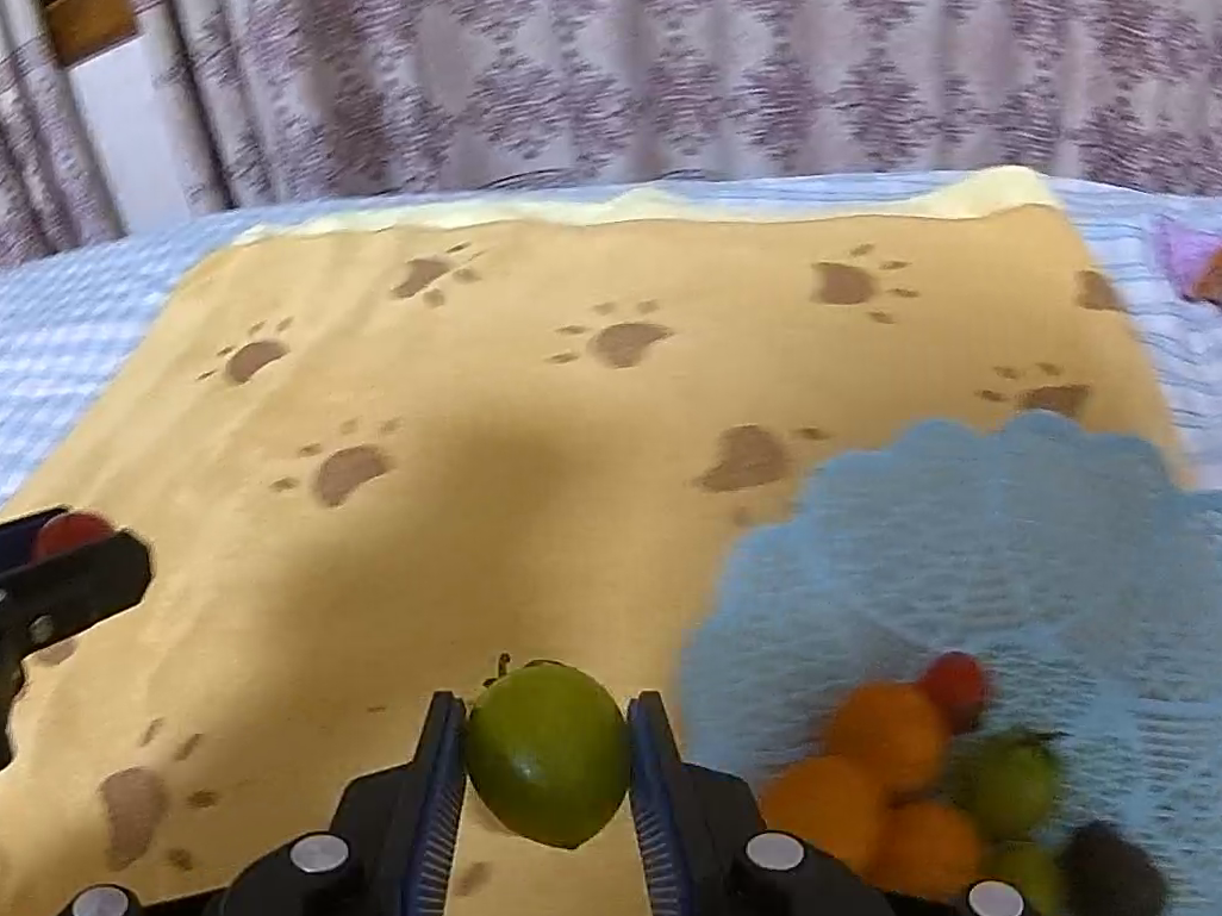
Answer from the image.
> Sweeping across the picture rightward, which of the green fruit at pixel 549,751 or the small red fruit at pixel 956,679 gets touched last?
The small red fruit.
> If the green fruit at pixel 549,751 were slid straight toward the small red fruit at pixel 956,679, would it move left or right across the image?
Right.
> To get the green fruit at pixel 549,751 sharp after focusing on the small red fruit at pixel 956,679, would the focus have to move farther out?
No.
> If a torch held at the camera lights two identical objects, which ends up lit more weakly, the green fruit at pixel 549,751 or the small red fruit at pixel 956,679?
The small red fruit.
